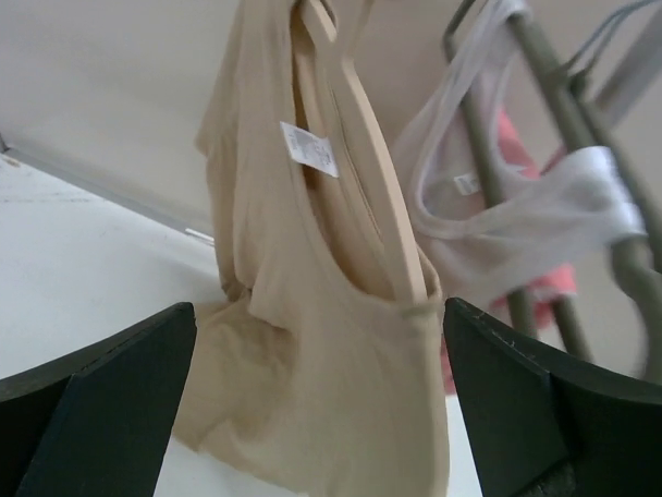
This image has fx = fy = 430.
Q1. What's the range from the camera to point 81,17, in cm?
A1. 56.1 centimeters

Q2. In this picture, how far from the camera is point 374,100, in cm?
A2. 50.0 centimeters

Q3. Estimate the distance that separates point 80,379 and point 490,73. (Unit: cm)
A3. 29.4 centimeters

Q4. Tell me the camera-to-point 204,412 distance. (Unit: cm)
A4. 55.3 centimeters

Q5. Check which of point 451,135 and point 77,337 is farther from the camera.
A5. point 77,337

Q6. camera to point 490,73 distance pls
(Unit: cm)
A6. 28.7 centimeters

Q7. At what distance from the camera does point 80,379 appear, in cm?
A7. 8.2 centimeters

